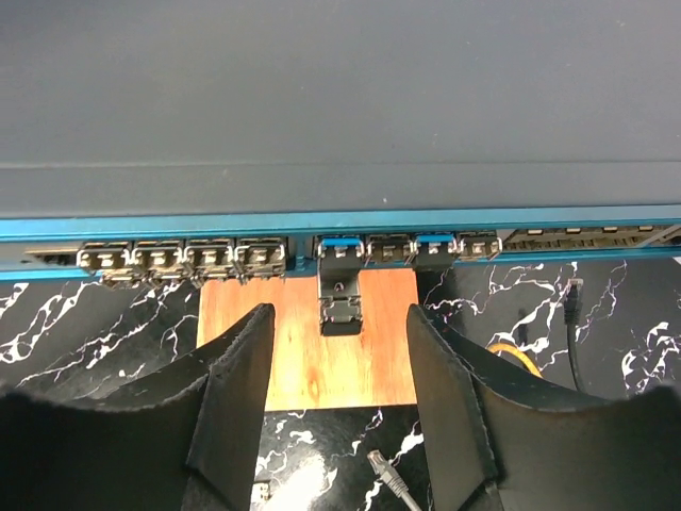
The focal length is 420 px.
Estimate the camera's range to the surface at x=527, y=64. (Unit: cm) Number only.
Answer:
14.7
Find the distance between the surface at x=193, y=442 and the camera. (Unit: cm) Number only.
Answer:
7.1
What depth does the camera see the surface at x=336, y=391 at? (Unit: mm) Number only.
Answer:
394
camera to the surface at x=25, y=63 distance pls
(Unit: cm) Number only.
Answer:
12.6
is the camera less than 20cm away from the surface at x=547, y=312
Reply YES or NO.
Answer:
NO
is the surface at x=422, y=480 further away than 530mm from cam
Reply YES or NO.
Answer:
NO
